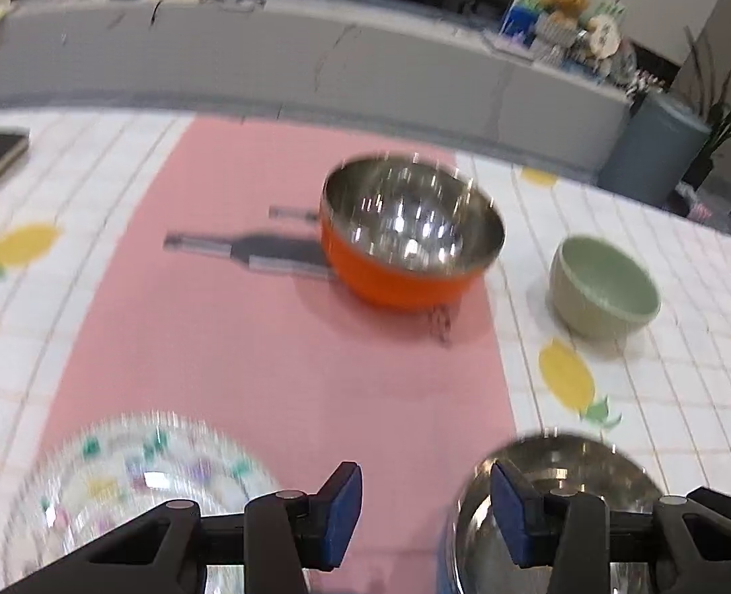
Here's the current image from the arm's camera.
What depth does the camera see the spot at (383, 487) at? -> 251mm
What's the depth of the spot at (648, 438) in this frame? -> 309mm
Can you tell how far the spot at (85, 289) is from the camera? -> 302mm
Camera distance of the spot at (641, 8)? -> 1319mm
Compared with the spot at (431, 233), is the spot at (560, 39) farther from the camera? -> yep
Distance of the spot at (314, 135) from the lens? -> 498mm
